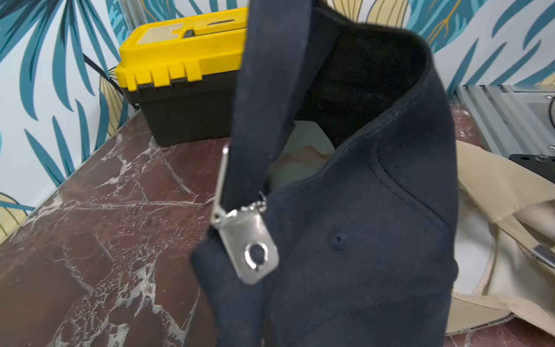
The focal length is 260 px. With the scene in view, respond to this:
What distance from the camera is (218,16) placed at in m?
0.47

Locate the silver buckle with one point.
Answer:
(248, 246)

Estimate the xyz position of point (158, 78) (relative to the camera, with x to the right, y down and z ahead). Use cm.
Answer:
(-19.1, -14.3, 39.4)

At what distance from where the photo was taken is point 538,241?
302 mm

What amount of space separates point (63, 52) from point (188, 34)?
0.27 meters

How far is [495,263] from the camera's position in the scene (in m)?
0.31

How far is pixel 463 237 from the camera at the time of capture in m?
0.33

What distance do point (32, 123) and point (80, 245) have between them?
24.5cm

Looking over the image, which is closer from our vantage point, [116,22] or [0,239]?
[0,239]

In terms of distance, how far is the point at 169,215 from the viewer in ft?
1.26

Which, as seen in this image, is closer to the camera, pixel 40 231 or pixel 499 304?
pixel 499 304

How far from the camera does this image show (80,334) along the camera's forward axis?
0.895ft

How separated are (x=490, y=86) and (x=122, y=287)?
74.6 centimetres

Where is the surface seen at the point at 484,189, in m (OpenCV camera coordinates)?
(0.219, 0.015, 0.302)

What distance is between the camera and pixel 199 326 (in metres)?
0.28

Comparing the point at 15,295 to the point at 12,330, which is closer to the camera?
the point at 12,330

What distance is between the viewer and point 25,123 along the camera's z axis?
407 millimetres

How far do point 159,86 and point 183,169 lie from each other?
5.49 inches
